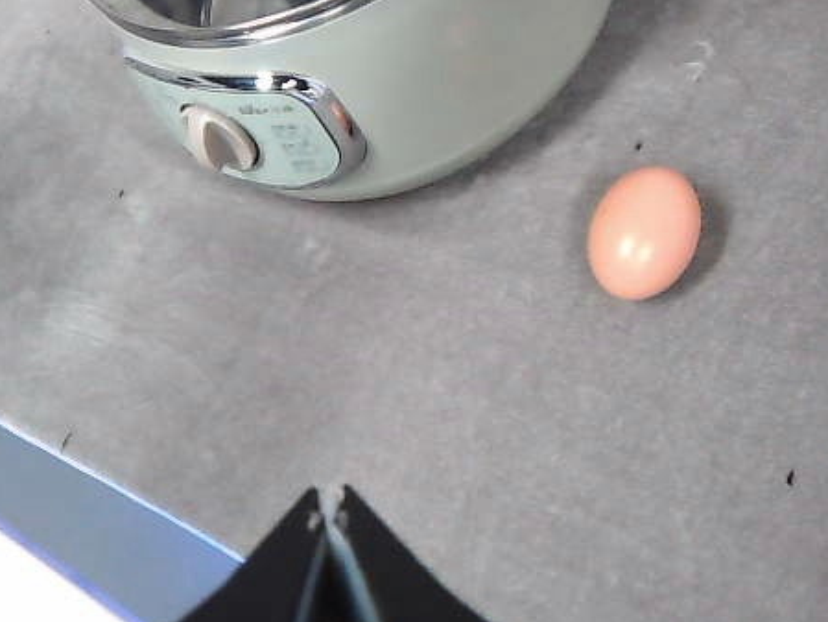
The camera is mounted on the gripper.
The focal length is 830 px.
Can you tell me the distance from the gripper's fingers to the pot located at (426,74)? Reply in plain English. roughly 0.252 meters
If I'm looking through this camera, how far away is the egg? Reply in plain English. About 0.337 meters from the camera.
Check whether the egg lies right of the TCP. Yes
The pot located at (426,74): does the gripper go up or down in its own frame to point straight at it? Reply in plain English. Shift up.
